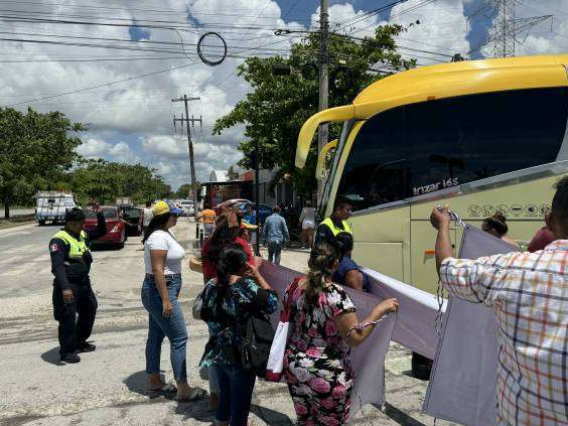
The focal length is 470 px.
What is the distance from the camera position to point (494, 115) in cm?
559

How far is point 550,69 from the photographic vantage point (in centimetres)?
547

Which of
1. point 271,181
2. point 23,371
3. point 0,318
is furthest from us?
point 271,181

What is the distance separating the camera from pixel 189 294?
31.0 ft

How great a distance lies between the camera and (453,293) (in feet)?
6.31

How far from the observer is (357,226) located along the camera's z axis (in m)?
6.02

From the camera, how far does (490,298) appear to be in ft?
5.82

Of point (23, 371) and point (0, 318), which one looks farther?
point (0, 318)

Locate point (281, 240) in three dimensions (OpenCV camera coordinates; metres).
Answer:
(-0.06, 0.69, 11.95)

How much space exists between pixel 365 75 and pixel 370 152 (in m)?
13.0

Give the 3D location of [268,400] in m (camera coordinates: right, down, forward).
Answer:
(-0.14, 1.73, 4.37)

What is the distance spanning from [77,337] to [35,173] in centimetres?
4089

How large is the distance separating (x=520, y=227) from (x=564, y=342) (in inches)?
158

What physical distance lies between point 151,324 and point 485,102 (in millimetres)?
4483

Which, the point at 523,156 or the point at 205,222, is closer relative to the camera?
the point at 523,156

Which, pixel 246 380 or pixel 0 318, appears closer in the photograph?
pixel 246 380

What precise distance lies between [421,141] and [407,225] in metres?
1.05

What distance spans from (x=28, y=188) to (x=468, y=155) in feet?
130

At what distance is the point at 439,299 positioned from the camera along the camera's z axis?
2946mm

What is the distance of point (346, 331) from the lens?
101 inches

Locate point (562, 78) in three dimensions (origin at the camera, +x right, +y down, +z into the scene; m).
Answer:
(3.17, -1.54, 5.42)

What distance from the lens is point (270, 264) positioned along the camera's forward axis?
3.90 m

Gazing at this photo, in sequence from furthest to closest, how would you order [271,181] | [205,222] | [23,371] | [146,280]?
1. [271,181]
2. [205,222]
3. [23,371]
4. [146,280]
